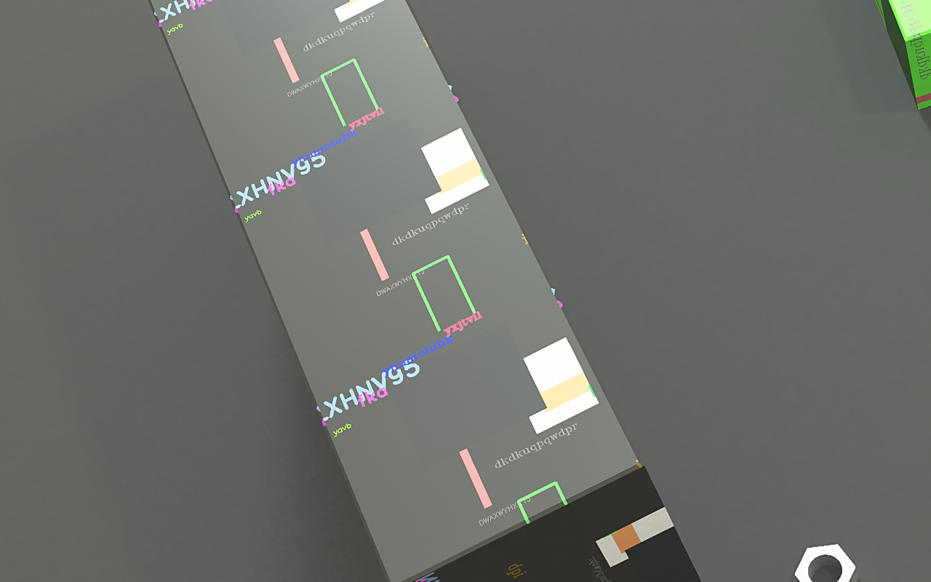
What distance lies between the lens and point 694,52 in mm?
801

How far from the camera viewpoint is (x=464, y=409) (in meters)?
0.530

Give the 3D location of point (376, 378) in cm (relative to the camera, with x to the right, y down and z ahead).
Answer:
(-2.1, 2.1, 54.1)

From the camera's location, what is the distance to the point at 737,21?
31.60 inches

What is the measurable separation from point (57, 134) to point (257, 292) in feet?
0.395

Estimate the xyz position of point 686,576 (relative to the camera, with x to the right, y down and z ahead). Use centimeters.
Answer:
(5.6, 7.2, 56.3)

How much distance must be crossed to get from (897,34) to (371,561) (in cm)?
24.7

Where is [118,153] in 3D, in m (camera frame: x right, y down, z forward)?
(-0.131, -0.052, 0.852)

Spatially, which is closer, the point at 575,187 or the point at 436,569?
the point at 436,569

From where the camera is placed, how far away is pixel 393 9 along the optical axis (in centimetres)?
59.6

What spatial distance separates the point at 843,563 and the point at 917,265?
0.362ft

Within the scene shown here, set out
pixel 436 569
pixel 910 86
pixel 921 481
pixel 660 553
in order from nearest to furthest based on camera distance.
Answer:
1. pixel 436 569
2. pixel 660 553
3. pixel 921 481
4. pixel 910 86

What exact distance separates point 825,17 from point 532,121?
0.110 meters

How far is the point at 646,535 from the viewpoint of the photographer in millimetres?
537

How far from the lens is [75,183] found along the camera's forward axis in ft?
2.790

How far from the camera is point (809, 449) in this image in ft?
2.339

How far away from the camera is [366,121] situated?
1.903 ft

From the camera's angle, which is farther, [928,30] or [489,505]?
[928,30]

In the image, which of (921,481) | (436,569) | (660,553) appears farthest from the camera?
(921,481)

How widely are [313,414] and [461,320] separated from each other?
237 millimetres

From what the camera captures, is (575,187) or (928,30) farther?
(575,187)

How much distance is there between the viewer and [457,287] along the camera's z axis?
0.547 metres

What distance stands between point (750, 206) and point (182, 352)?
20.7cm
